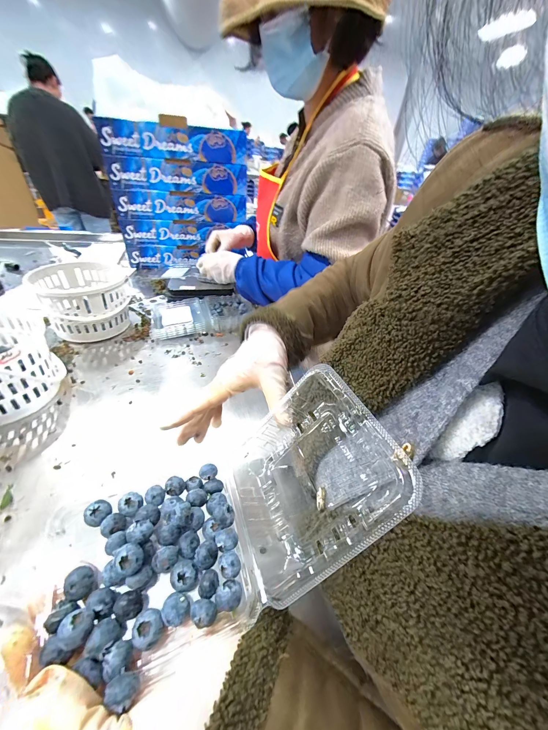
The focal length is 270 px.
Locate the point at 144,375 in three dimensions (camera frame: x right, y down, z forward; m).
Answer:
(-0.249, 0.019, 0.527)

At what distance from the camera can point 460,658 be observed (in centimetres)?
10.8

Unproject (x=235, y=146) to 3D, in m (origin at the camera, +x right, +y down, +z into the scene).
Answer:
(-0.104, -0.593, 0.740)

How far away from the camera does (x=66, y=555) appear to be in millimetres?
301

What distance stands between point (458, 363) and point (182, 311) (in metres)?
0.62

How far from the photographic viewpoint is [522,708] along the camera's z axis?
0.09 meters

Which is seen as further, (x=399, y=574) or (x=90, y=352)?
(x=90, y=352)

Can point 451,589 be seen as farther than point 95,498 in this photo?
No

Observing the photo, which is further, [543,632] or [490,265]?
[490,265]

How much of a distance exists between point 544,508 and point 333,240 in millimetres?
464

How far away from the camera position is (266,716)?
13.2cm

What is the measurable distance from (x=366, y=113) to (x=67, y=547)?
718 mm

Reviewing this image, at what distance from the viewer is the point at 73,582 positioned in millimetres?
167

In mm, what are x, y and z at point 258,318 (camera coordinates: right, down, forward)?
(-17, -52, 306)

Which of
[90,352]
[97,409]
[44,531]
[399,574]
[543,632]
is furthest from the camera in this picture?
[90,352]

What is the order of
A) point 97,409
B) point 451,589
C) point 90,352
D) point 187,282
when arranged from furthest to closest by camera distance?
1. point 187,282
2. point 90,352
3. point 97,409
4. point 451,589

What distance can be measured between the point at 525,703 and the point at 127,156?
101.7cm

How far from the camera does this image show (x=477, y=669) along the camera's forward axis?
103mm

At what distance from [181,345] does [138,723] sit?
1.778 ft

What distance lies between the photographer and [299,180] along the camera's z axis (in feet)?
1.63

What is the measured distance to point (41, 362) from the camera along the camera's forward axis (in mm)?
428

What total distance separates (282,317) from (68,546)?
0.35 metres

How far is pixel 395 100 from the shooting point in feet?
1.69
